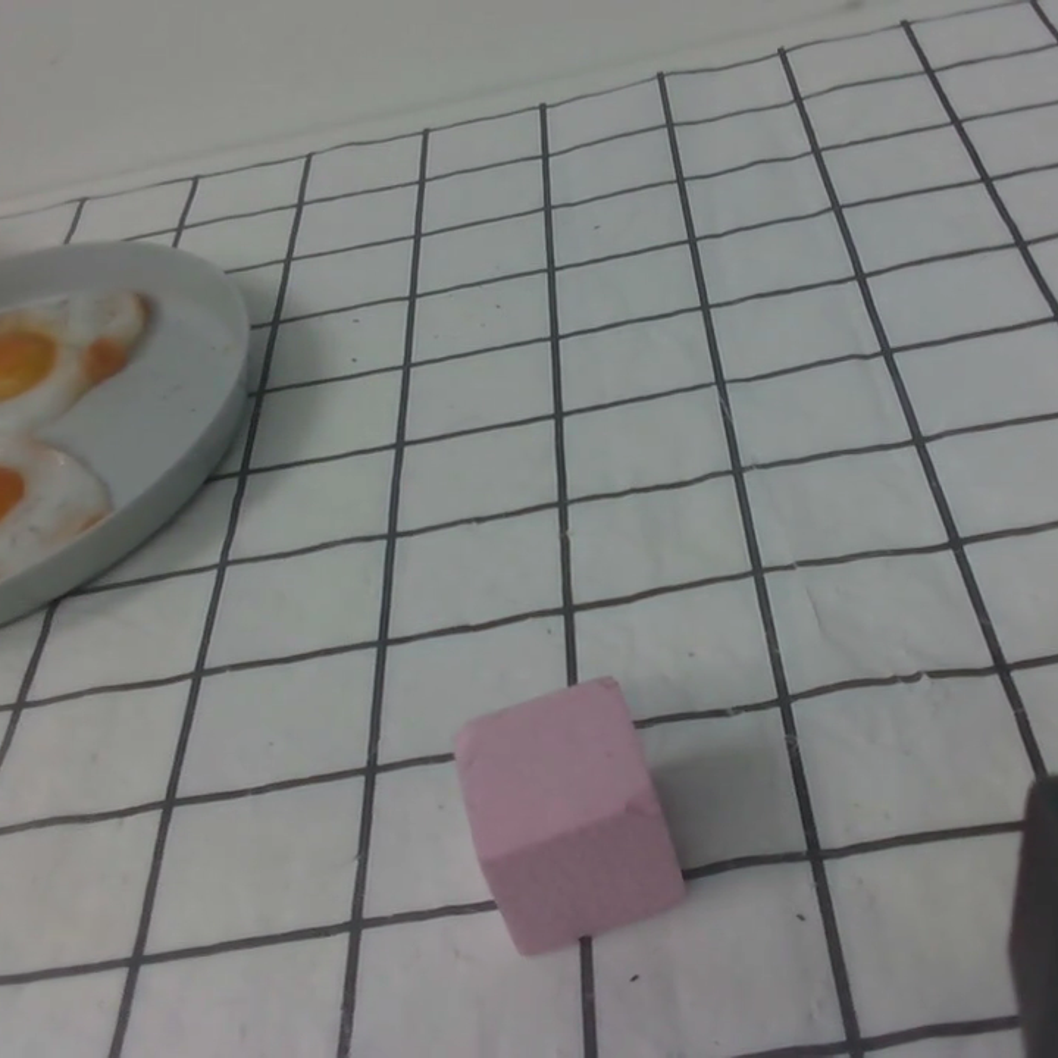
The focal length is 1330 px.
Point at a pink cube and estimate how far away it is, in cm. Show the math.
Position in the image: (569, 828)
Edges: (527, 703), (602, 930)
Size in pixels = √((602 − 527)² + (930 − 703)²) = 239 px
Real size ≈ 4.7 cm
Depth = focal length × real size / size in pixels = 1330 × 4.7 / 239 = 26.2 cm
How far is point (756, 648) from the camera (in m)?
0.309
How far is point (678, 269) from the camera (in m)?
0.429
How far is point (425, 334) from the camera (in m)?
0.431
